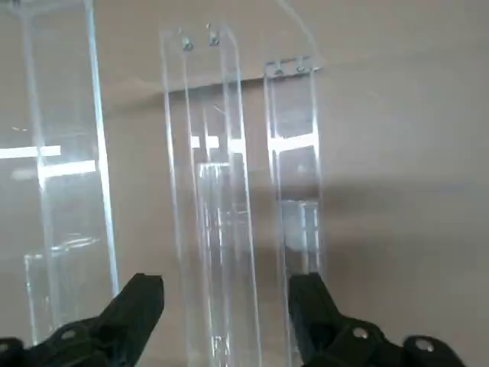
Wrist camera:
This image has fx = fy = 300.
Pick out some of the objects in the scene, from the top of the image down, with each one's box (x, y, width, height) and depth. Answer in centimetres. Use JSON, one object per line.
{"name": "clear acrylic holder", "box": [9, 0, 109, 344], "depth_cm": 35.9}
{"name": "clear acrylic holder", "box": [161, 24, 100, 342], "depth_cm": 30.7}
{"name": "clear acrylic holder", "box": [264, 56, 61, 311], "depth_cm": 28.4}

